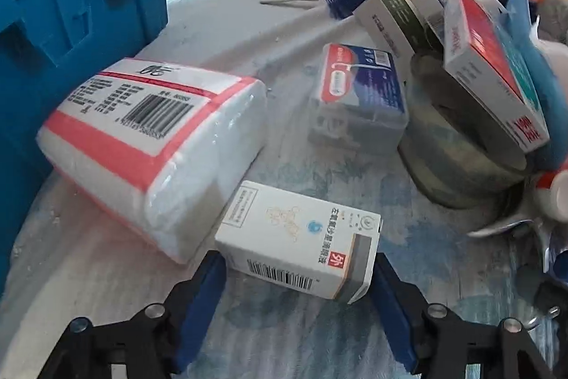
- Distance of the tape roll from the lens? Round it. Answer in a sentence.
- Relative to the camera, the tape roll sits at a depth of 0.13 m.
- Could you tell me how far apart the white medicine box near (298, 237) and the tape roll near (460, 151) really are? Round it. Answer in a sentence.
- As the crow flies, the white medicine box to the tape roll is 0.10 m.
- Determine the physical width of the white medicine box. Round it. Answer in a sentence.
- The span of the white medicine box from edge to edge is 0.04 m.
